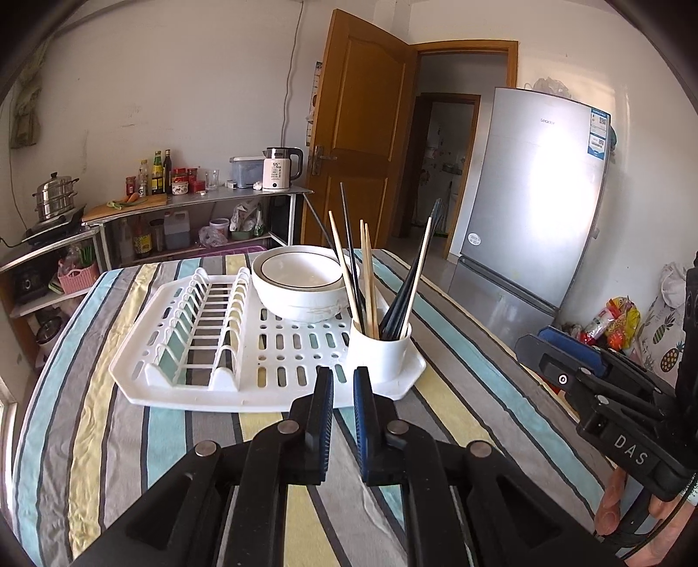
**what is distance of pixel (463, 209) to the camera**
Pixel (463, 209) sits about 2652 millimeters away.

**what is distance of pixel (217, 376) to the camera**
Pixel (217, 376) sits about 242 millimeters away.

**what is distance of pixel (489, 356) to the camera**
Pixel (489, 356) sits about 380 millimeters away.

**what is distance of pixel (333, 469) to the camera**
Pixel (333, 469) sits about 210 millimeters away.

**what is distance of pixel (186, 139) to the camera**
Pixel (186, 139) sits about 1128 millimeters away.

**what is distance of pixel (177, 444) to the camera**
Pixel (177, 444) sits about 194 millimeters away.

